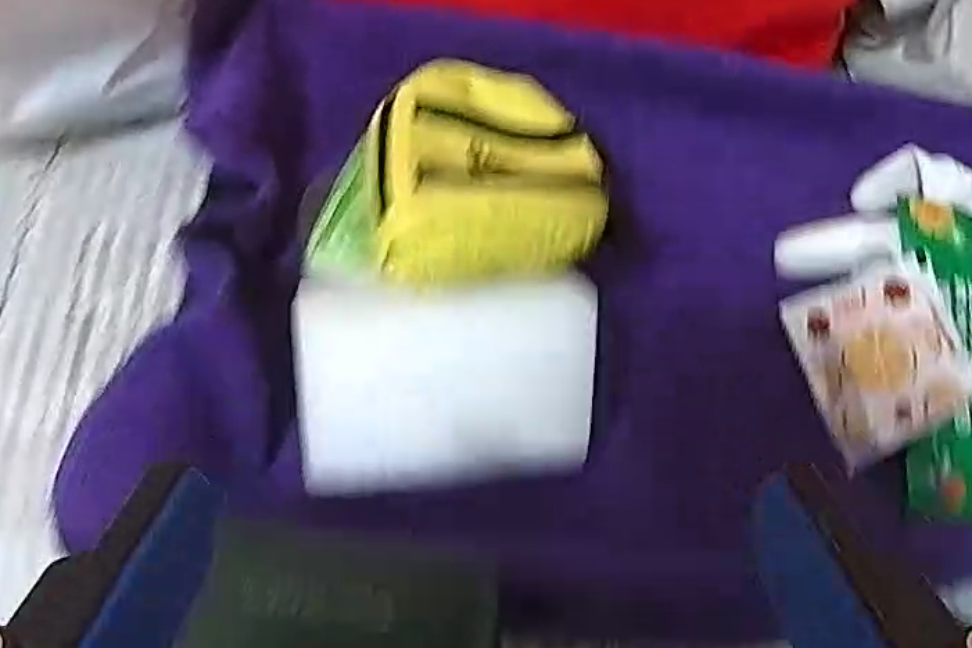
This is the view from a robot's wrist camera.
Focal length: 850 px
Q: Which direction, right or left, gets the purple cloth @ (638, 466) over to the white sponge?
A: left
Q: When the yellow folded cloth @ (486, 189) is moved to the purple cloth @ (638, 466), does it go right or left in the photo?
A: right
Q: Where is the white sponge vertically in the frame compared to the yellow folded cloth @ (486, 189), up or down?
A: down
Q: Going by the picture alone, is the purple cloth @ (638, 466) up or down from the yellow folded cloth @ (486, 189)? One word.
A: down
